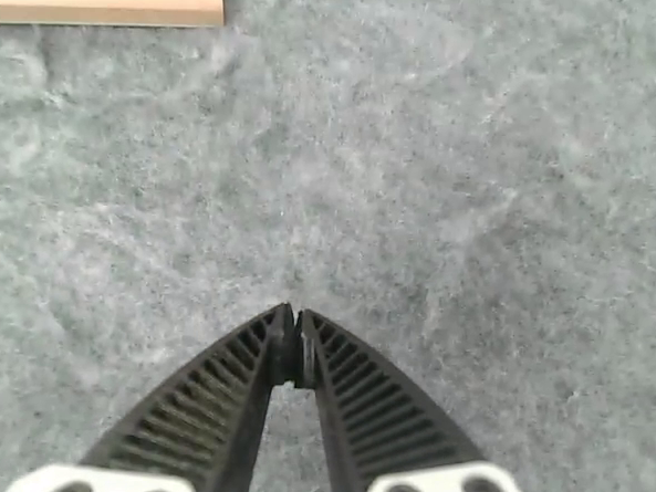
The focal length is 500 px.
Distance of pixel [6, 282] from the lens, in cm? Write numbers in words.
Fourteen centimetres
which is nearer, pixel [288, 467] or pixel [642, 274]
Pixel [288, 467]
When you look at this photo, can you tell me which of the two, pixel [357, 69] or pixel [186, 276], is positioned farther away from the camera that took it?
Pixel [357, 69]
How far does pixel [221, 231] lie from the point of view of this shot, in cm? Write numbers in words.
Sixteen centimetres
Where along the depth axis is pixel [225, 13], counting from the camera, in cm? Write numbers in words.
Eighteen centimetres
